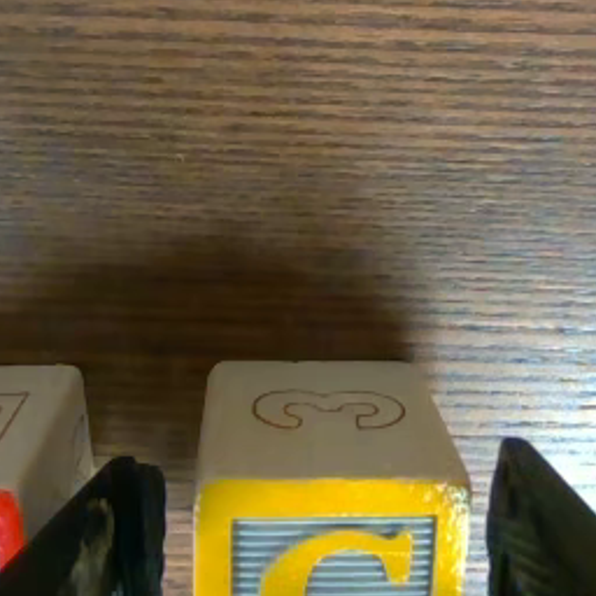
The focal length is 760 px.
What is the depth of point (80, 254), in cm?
10.3
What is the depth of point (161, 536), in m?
0.074
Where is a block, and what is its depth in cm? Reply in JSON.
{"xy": [331, 487], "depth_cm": 8.0}
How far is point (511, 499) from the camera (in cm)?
7.8
